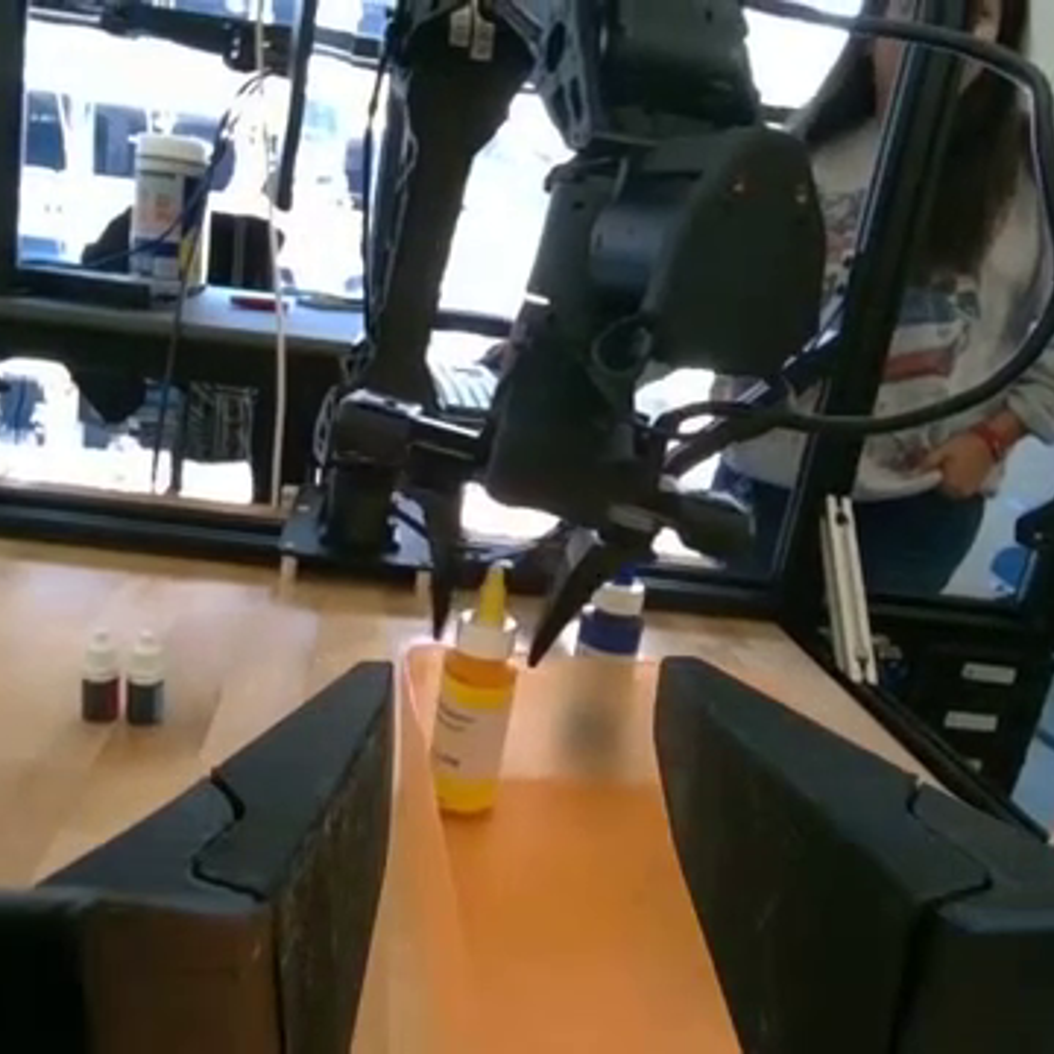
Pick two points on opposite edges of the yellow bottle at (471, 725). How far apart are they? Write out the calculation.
Real size ≈ 12.0 cm
Endpoints: (458, 813), (495, 567)
Size in the image = √((495 − 458)² + (813 − 567)²) = 249 px
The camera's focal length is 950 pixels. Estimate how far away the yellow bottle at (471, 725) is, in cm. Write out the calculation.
Depth = focal length × real size ÷ size in the image = 950 × 12.0 ÷ 249 = 45.8 cm
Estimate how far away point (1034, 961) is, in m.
0.047
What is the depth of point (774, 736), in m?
0.082
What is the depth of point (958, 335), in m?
1.216
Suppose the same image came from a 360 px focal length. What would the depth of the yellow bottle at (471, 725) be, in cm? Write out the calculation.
Depth = focal length × real size ÷ size in the image = 360 × 12.0 ÷ 249 = 17.3 cm
